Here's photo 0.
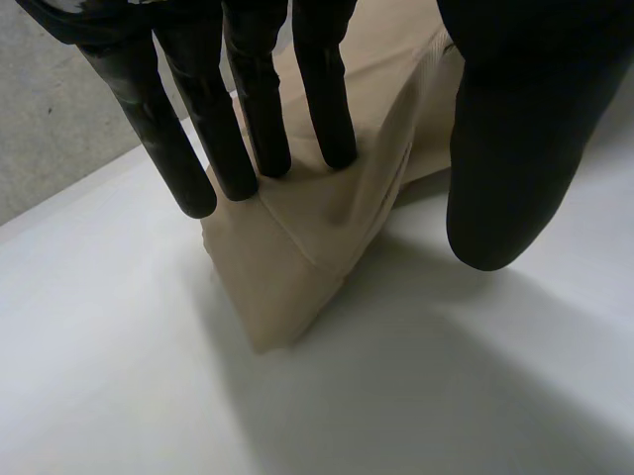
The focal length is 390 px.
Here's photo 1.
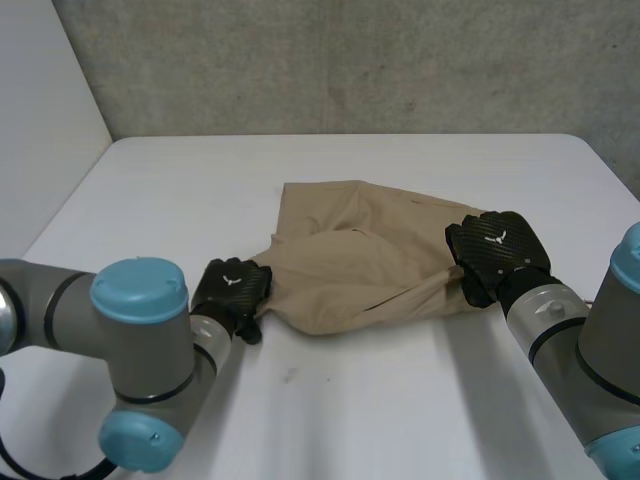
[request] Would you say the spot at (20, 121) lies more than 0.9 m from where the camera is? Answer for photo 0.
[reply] No
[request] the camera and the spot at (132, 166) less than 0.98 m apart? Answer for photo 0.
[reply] Yes
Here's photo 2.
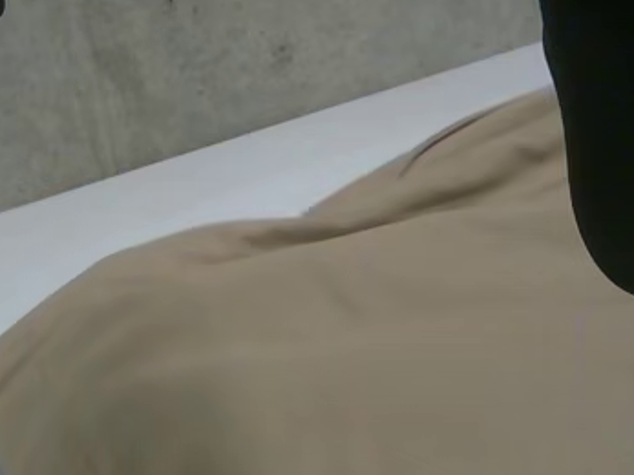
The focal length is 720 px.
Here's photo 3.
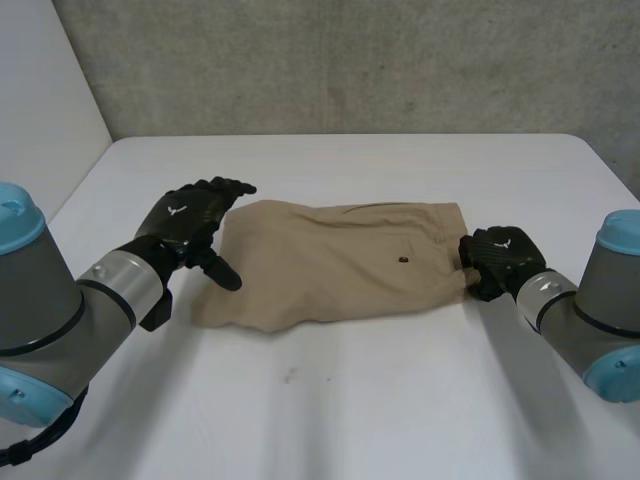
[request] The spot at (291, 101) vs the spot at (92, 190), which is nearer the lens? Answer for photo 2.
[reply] spot at (92, 190)
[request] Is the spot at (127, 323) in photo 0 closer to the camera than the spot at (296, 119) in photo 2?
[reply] Yes
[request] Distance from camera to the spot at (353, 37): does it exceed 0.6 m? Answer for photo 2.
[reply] Yes
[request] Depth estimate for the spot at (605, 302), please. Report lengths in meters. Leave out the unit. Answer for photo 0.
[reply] 0.195
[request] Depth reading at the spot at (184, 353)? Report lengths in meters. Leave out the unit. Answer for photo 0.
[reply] 0.259
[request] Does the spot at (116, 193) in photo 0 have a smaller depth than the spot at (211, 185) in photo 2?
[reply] Yes
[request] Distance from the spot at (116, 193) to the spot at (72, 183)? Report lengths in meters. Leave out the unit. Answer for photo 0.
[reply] 0.165
